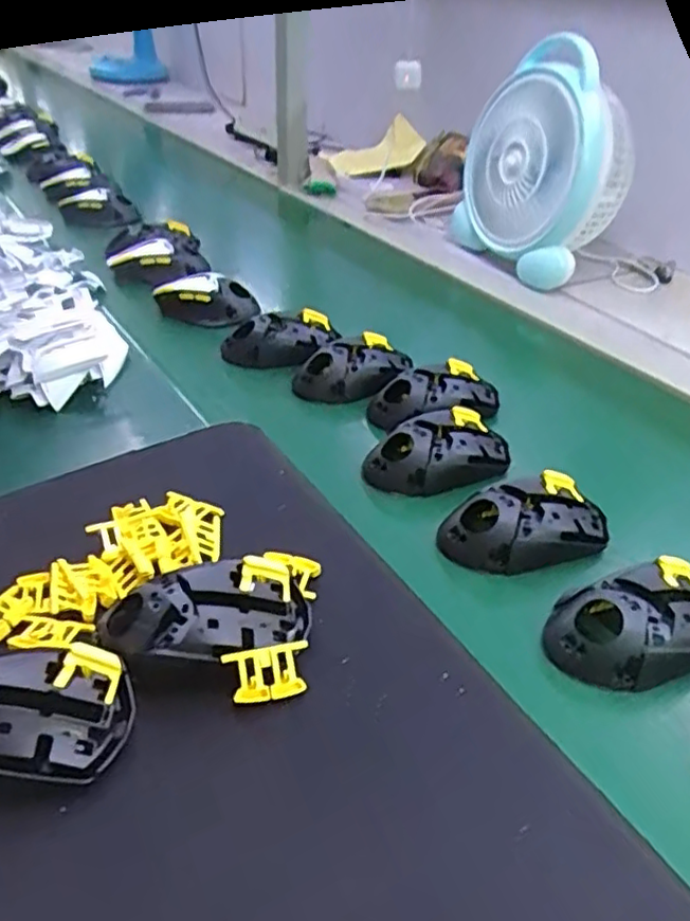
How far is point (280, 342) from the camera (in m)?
0.670
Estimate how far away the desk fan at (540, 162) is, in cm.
85.7
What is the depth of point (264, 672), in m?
0.359
